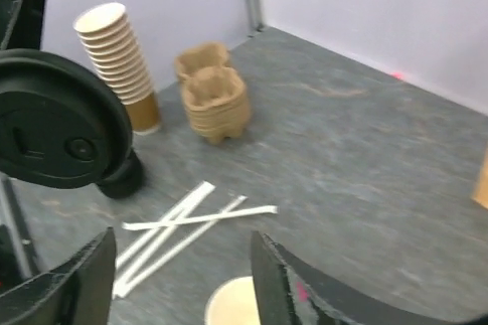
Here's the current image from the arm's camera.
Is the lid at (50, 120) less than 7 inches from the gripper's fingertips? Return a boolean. true
